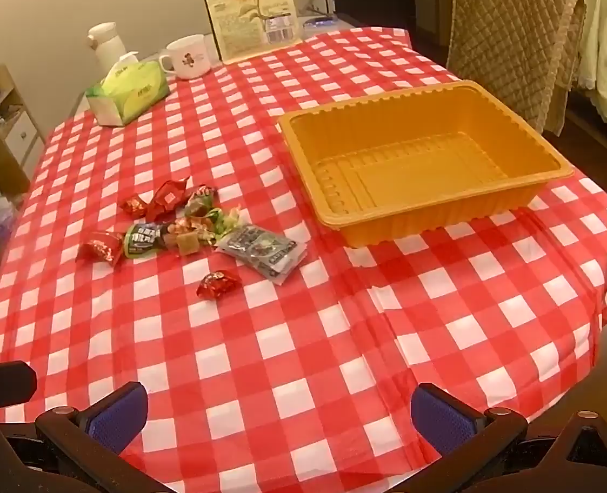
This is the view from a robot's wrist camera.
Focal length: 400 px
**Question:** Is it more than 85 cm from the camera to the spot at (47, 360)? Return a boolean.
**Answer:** false

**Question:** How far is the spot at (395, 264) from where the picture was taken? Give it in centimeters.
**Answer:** I'd say 37.7 cm.

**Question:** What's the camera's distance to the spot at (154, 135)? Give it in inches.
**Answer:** About 25.4 in.

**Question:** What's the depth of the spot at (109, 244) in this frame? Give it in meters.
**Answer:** Its depth is about 0.427 m.

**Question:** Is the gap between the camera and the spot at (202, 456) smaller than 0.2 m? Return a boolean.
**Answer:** false

